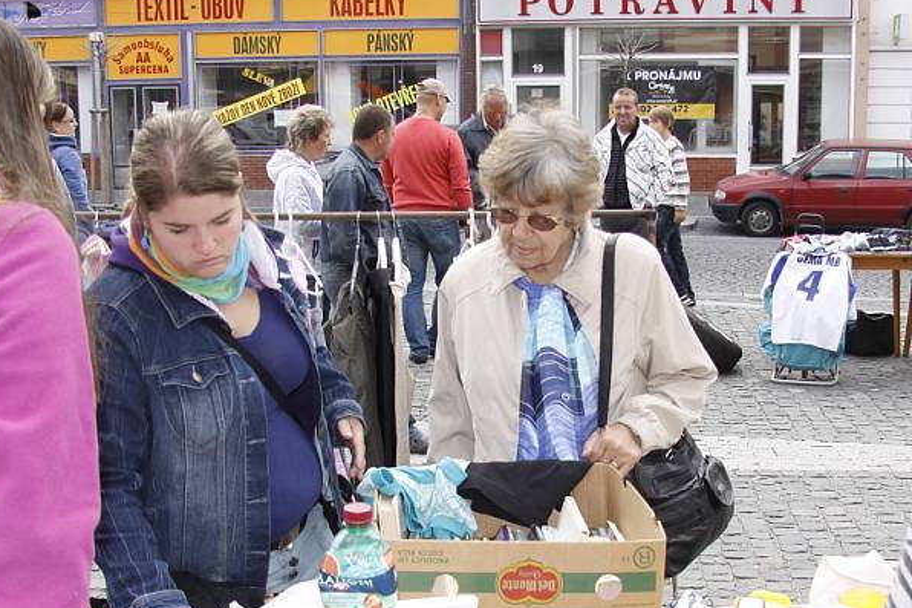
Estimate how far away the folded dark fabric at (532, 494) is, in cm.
270.9
